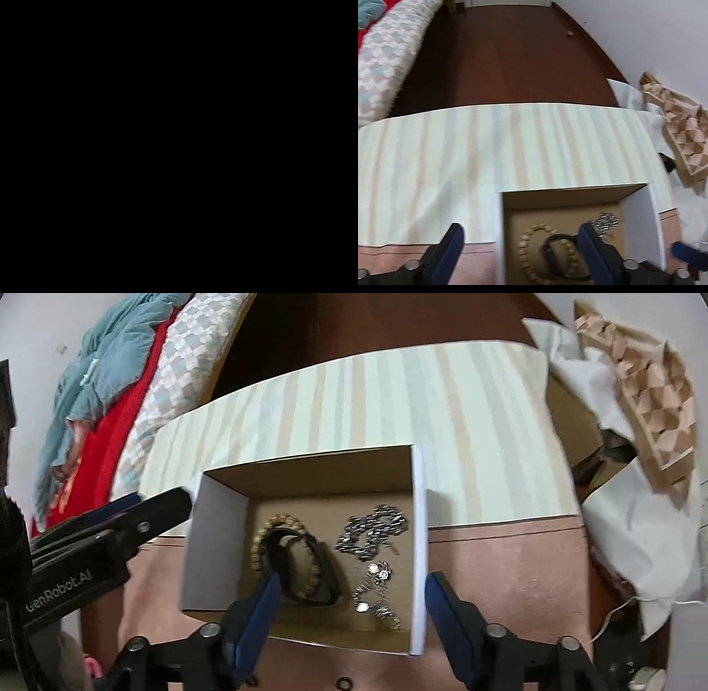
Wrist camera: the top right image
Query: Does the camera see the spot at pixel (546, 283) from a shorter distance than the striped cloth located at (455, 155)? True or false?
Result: true
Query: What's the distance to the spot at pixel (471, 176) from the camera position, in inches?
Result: around 9.6 inches
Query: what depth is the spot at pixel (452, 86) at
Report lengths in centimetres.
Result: around 95.9 centimetres
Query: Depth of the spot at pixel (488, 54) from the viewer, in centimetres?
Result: around 115.5 centimetres
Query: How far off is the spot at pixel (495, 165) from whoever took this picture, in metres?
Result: around 0.260 metres
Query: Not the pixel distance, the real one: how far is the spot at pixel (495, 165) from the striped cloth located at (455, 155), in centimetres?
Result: around 5.9 centimetres
